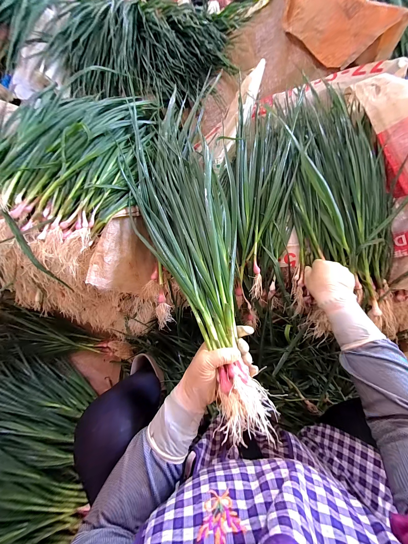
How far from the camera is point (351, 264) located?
44.3 centimetres

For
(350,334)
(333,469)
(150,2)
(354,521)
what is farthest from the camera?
(150,2)

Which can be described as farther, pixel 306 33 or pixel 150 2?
pixel 150 2

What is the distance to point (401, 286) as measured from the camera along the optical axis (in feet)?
1.458

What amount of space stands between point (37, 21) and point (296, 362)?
1.455 metres

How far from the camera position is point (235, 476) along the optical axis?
244 mm

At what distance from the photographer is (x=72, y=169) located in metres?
0.414

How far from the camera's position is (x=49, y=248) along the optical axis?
0.378 m

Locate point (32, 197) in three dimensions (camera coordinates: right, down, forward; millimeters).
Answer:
(-348, -152, 408)

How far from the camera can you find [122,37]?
0.688 metres

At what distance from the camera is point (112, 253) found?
416mm

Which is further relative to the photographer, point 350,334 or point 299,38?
point 299,38

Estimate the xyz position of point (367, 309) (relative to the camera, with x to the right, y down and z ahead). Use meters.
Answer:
(0.379, 0.086, 0.466)

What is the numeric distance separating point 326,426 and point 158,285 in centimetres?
48.8

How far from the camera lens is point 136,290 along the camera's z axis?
1.585 feet

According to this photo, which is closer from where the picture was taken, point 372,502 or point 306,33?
point 372,502

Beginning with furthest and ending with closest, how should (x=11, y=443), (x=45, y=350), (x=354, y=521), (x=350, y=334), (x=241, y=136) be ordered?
(x=45, y=350)
(x=11, y=443)
(x=241, y=136)
(x=350, y=334)
(x=354, y=521)

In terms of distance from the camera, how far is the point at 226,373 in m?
0.282

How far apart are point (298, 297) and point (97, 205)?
1.627 feet

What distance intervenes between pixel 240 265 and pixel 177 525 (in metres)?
0.419

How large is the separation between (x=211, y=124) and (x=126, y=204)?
1.543ft

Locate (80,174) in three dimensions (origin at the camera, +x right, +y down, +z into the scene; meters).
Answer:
(-0.257, -0.202, 0.419)

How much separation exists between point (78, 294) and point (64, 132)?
1.155 feet
